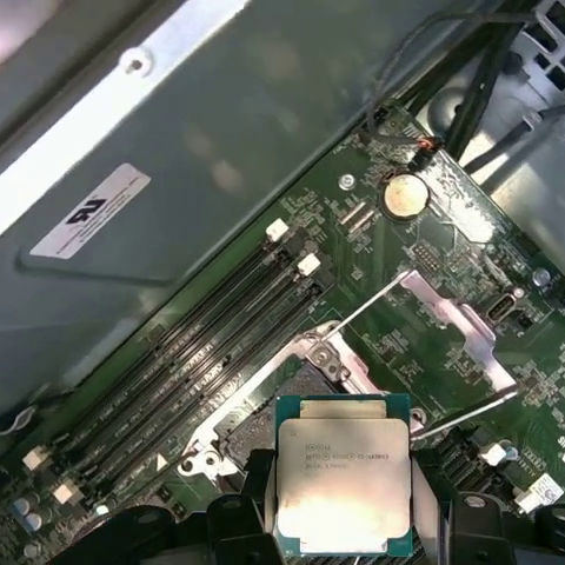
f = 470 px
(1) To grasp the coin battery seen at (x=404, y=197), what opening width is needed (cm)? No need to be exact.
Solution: 2 cm
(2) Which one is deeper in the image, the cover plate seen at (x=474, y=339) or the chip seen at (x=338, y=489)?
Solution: the cover plate
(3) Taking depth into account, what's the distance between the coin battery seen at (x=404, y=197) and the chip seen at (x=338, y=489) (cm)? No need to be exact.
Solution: 13 cm
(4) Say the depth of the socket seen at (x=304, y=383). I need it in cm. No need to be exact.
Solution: 21 cm
